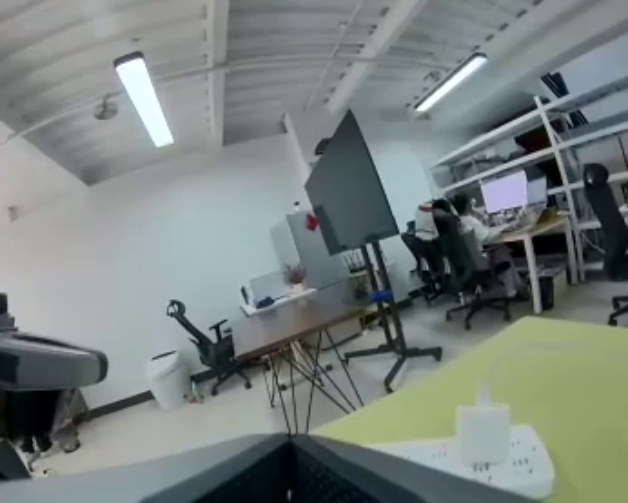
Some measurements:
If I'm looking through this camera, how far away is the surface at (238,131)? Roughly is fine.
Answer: Its depth is about 331 cm.
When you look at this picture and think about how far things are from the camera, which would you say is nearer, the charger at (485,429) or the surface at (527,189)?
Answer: That would be the charger at (485,429).
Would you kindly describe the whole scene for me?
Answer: This is a tilted, wide-angle view of a white-walled room with long ceiling lights, a dark table, office chairs and a large dark screen on a stand. Someone is seated at a desk with a lit monitor on the right, near some white shelves. In the foreground there is a yellow-green surface, along with dark parts that probably belong to the gripper.
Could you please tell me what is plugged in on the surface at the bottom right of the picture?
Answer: It is a white charger plugged into a white power strip.
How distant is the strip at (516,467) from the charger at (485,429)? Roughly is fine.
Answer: They're about 5 cm apart.
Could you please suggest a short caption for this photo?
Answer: Tilted view of an office workspace
